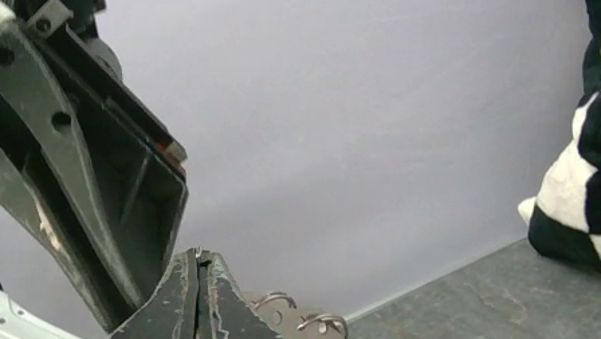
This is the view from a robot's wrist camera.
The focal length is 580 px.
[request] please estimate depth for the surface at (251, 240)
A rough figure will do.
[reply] 75 cm
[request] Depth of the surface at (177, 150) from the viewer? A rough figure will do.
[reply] 26 cm
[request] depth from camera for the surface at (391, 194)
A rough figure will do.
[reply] 77 cm
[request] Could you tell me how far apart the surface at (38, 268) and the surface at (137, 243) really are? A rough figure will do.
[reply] 57 cm
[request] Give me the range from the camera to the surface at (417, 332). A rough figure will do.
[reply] 64 cm
